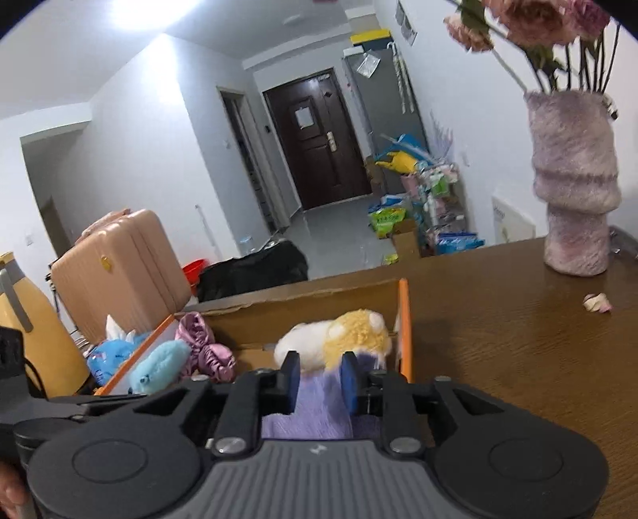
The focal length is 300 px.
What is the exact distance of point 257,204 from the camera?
3.418 metres

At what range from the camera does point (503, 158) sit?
91.4 cm

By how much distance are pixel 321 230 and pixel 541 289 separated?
3305 mm

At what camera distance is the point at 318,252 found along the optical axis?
295.0 centimetres

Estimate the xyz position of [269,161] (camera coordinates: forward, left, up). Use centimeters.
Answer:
(386.6, 71.5, 177.9)

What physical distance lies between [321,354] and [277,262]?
0.903m

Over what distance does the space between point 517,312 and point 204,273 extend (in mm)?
1172

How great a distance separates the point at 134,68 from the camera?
196.1 centimetres

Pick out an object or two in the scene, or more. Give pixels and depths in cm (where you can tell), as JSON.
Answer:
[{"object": "brown table", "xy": [518, 351], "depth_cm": 23.9}, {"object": "blue tissue pack", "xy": [109, 351], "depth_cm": 37.2}, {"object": "peach suitcase", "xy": [116, 272], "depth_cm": 42.6}, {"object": "pouch", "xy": [314, 411], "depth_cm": 13.0}, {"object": "yellow thermos", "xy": [31, 339]}]

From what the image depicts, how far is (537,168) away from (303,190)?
460.8 centimetres

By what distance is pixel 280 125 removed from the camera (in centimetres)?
417.3

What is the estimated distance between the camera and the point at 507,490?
0.124 feet

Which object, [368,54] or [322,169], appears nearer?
[368,54]

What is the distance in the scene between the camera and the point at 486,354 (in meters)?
0.253

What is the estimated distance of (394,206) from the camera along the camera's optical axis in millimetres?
2548

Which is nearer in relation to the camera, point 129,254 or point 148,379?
point 148,379

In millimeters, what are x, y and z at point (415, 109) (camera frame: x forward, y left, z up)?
(2296, -886, 1659)

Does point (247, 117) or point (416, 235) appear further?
point (247, 117)
